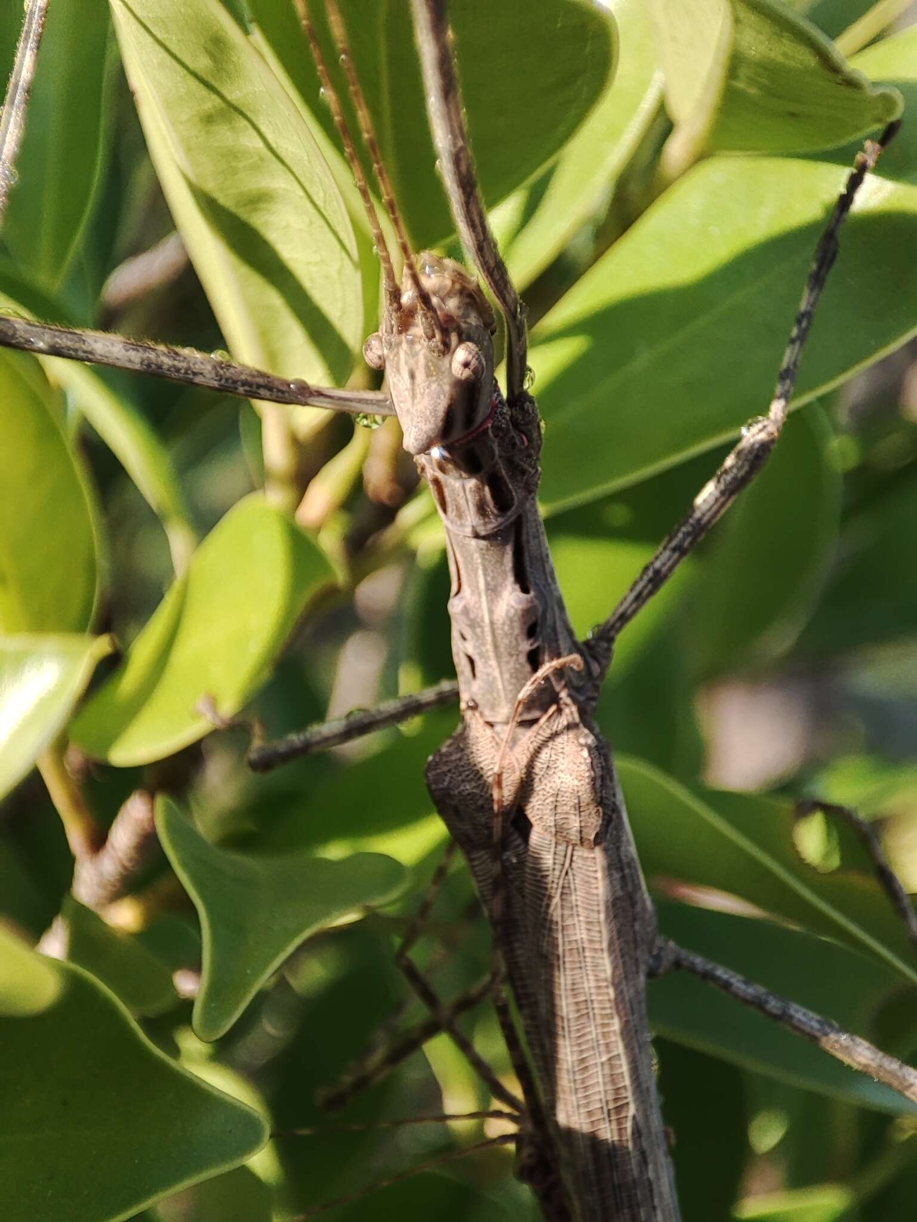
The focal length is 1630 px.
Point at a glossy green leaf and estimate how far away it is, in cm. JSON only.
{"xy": [771, 554], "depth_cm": 11.9}
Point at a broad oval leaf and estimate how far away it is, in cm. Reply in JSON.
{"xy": [206, 638], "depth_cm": 9.0}
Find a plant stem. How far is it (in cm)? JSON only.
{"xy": [70, 803], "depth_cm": 9.7}
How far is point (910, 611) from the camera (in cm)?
13.1
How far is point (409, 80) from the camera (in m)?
0.079
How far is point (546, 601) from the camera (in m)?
0.096
